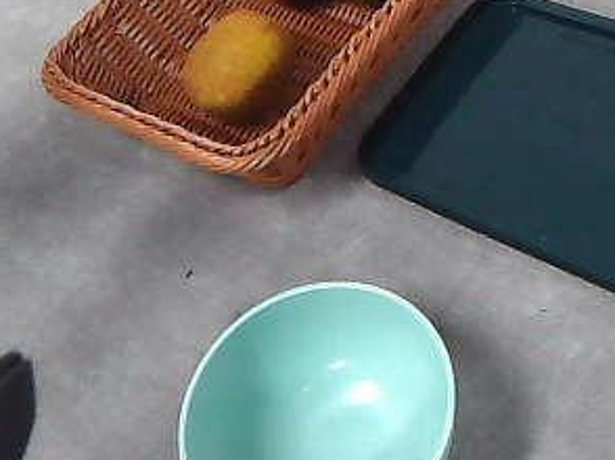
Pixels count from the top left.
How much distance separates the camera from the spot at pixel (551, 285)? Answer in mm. It's about 462 mm away.
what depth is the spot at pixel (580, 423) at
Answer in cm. 42.0 cm or so.
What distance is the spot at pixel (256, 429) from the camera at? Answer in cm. 44.1 cm or so.
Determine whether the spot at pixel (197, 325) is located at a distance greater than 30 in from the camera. No
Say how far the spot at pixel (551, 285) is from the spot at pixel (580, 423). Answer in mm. Straight line: 72 mm.
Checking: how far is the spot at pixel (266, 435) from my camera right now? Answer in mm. Roughly 444 mm.
